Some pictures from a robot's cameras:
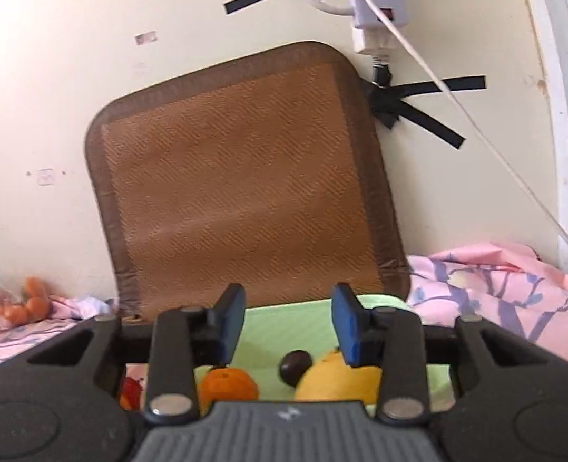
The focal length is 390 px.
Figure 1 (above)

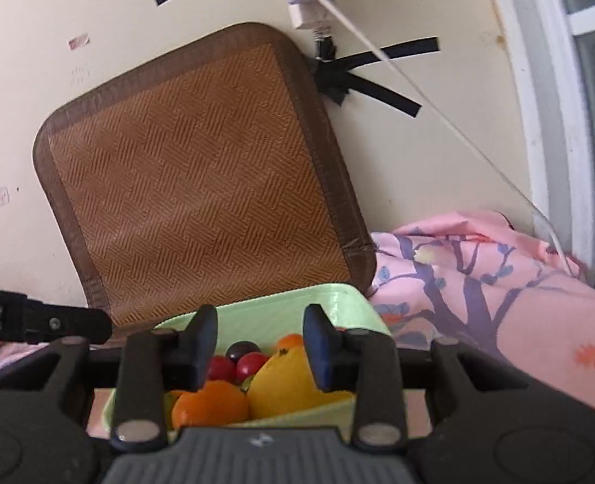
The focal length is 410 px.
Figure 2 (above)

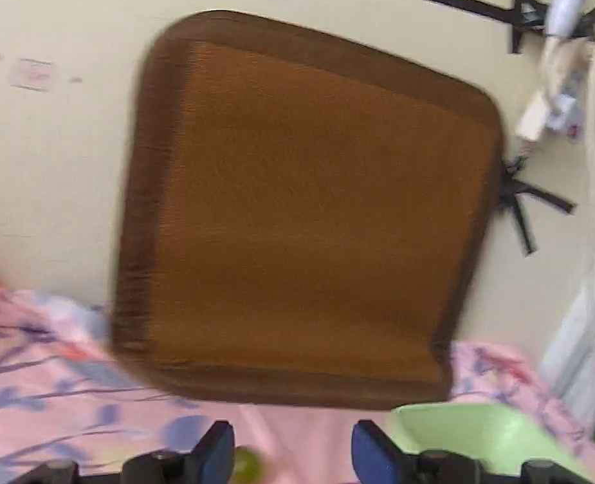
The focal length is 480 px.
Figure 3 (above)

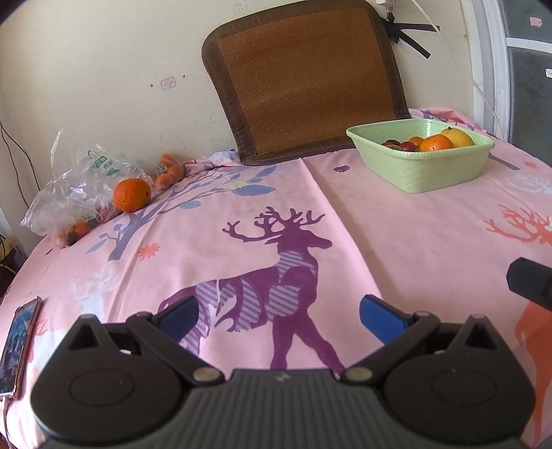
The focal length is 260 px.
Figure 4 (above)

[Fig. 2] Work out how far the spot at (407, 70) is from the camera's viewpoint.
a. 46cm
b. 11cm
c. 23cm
a. 46cm
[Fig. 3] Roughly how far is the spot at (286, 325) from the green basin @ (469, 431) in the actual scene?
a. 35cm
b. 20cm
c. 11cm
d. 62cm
b. 20cm
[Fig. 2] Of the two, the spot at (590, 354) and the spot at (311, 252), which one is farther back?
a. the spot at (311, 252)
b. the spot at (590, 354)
a. the spot at (311, 252)
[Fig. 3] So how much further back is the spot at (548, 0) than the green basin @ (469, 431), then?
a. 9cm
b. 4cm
a. 9cm
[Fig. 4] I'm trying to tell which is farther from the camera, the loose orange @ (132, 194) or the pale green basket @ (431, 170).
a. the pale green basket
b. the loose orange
b. the loose orange
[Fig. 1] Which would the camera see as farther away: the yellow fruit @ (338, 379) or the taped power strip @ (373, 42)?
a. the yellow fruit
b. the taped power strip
b. the taped power strip
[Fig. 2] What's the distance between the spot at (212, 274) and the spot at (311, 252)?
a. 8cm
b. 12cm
b. 12cm
